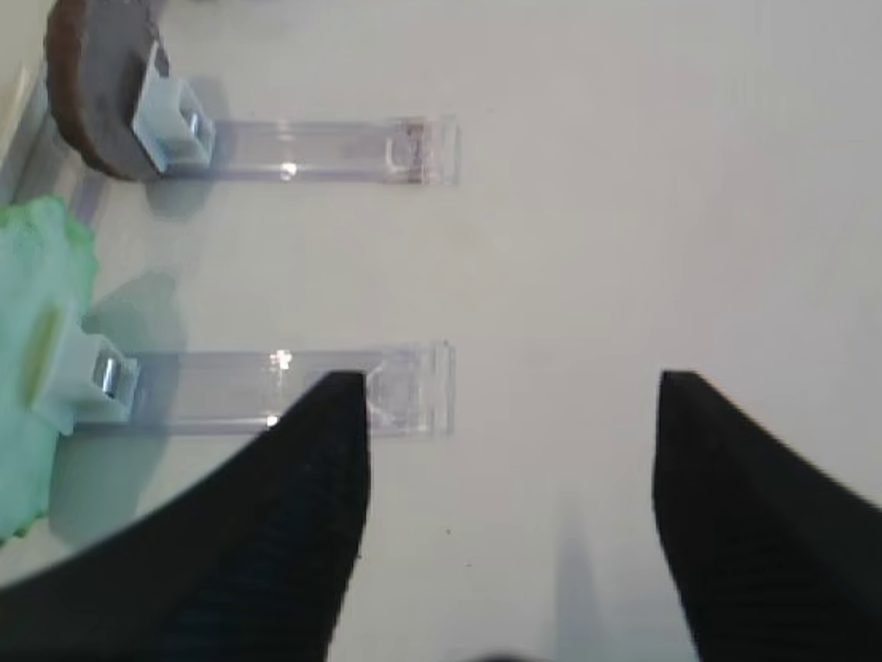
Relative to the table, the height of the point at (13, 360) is 62 mm.
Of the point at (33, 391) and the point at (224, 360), the point at (33, 391) is higher.
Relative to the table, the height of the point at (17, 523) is 30 mm.
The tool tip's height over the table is 192 mm.
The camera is 311 mm above the table.
